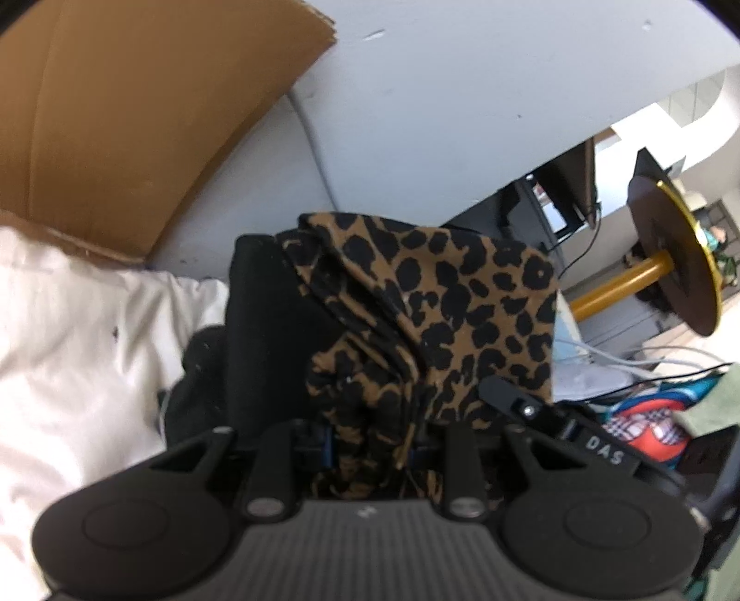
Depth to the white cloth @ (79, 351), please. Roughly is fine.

13 cm.

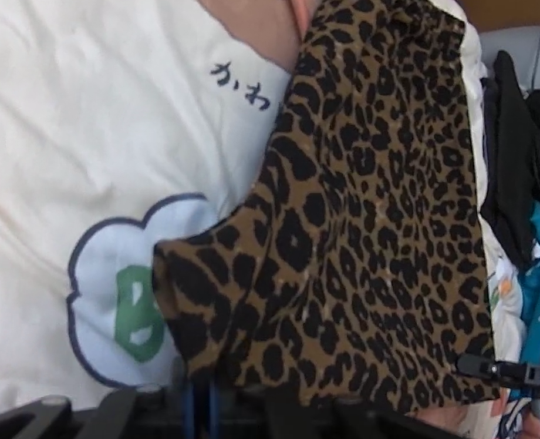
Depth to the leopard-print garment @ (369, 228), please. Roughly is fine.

34 cm.

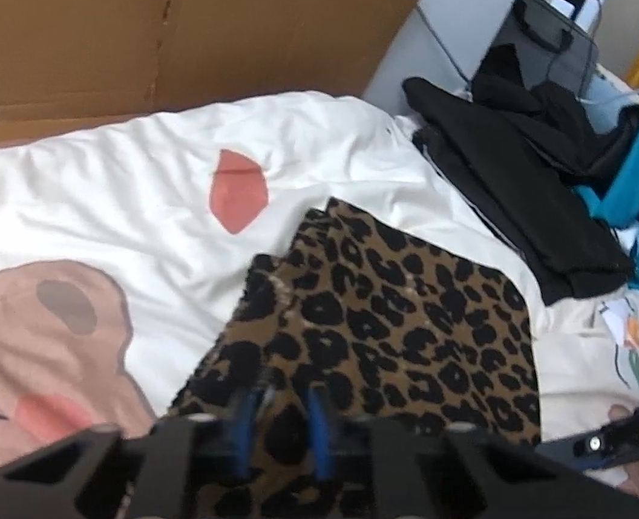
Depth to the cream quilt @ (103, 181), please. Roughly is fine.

27 cm.

